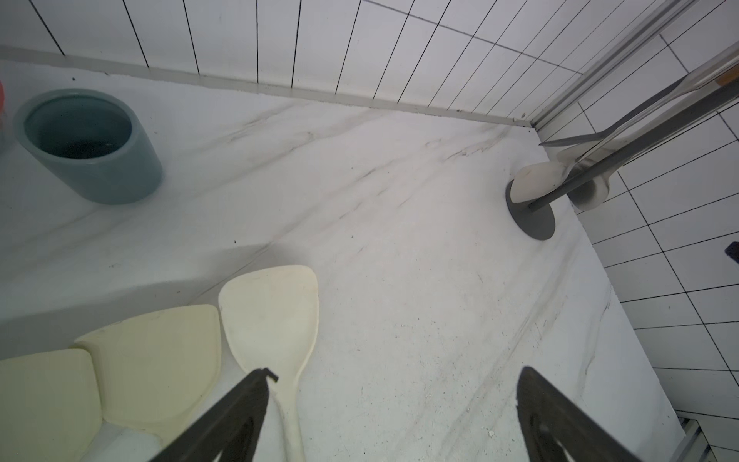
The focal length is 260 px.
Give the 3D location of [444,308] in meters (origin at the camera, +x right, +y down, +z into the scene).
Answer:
(0.092, 0.107, 0.386)

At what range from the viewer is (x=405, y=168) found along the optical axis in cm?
45.8

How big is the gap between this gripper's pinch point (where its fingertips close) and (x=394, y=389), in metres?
0.26

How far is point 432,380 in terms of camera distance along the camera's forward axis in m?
0.34

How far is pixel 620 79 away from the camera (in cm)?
58.8

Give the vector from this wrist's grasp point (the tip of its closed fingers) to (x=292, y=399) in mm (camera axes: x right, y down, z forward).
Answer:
(-94, 112, 174)

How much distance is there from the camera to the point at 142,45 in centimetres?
32.6

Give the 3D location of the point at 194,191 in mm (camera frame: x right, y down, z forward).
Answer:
(-221, -45, 305)

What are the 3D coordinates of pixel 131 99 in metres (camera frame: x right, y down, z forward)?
(-0.303, -0.150, 0.312)

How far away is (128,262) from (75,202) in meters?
0.08

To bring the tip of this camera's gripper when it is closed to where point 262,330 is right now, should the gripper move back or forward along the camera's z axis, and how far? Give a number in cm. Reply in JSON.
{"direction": "forward", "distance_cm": 18.2}

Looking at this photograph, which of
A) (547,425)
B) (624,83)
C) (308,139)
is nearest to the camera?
(547,425)

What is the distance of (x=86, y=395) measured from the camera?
194mm

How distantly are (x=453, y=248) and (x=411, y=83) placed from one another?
0.31m

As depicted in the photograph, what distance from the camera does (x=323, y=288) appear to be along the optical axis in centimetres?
32.6

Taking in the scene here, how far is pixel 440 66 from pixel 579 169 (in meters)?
0.30

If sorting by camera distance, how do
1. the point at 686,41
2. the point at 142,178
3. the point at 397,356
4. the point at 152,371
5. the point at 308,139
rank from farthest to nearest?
the point at 686,41 → the point at 308,139 → the point at 397,356 → the point at 142,178 → the point at 152,371

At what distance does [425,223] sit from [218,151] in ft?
1.02

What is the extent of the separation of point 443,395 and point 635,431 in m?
0.40

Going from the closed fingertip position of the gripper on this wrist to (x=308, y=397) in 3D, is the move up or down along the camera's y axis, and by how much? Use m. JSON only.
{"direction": "down", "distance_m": 0.116}

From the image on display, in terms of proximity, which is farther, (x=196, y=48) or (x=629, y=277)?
(x=629, y=277)

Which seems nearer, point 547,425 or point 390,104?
point 547,425

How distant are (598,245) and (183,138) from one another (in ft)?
2.88

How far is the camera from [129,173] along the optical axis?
0.24 m

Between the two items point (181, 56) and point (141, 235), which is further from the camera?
point (181, 56)

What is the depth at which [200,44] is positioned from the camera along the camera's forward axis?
1.127 ft

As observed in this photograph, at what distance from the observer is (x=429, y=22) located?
1.342 ft
